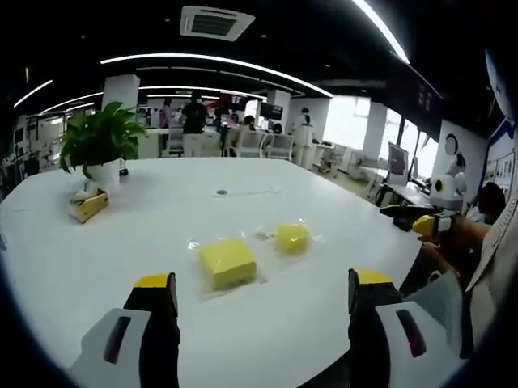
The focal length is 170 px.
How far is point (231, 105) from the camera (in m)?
3.20
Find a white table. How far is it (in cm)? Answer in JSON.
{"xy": [162, 210], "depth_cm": 44.1}
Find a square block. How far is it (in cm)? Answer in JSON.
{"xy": [227, 263], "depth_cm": 26.8}
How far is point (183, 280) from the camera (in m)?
0.25
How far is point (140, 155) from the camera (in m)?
2.41
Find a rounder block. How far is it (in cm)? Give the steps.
Location: (292, 238)
Edge pixels: (275, 241), (310, 237)
Size in the image = √((310 − 275)² + (241 − 237)²) = 35 px
Physical size ≈ 8.4 cm
Depth = focal length × physical size ÷ size in the image = 170 × 8.4 ÷ 35 = 40.8 cm
